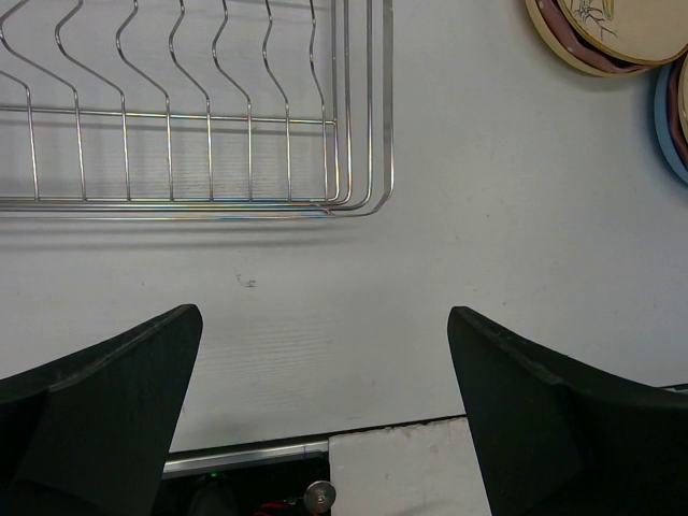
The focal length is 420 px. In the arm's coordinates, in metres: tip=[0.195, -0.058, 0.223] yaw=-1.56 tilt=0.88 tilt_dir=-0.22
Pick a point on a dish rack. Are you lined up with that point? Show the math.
Dish rack: at (197, 110)
Going straight down, the gripper lands at: (266, 276)
Gap right in the picture ≈ -0.055 m
Gap up in the picture ≈ 0.135 m
Picture right, in the arm's axes = (cos(yaw), sin(yaw)) = (cos(-1.56), sin(-1.56)) = (0.011, -1.000)
Picture up, in the arm's axes = (-sin(yaw), cos(yaw)) = (1.000, 0.011)
Move = gap right · picture right + gap up · picture up = -0.055 · (0.011, -1.000) + 0.135 · (1.000, 0.011) = (0.134, 0.056) m
New position = tip + move = (0.195, -0.058) + (0.134, 0.056) = (0.329, -0.002) m
Length of the move = √(0.134² + 0.056²) = 0.145 m
Lined up (within 0.02 m)? 0.145 ≥ 0.02, so no
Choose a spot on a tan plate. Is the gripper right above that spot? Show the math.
Tan plate: at (636, 31)
Going straight down, the gripper lands at: (266, 276)
Gap right in the picture ≈ 0.338 m
Gap up in the picture ≈ 0.226 m
Picture right, in the arm's axes = (cos(yaw), sin(yaw)) = (cos(-1.56), sin(-1.56)) = (0.011, -1.000)
Picture up, in the arm's axes = (-sin(yaw), cos(yaw)) = (1.000, 0.011)
Move = gap right · picture right + gap up · picture up = 0.338 · (0.011, -1.000) + 0.226 · (1.000, 0.011) = (0.230, -0.336) m
New position = tip + move = (0.195, -0.058) + (0.230, -0.336) = (0.425, -0.394) m
Length of the move = √(0.230² + (-0.336)²) = 0.407 m
Lined up (within 0.02 m)? 0.407 ≥ 0.02, so no
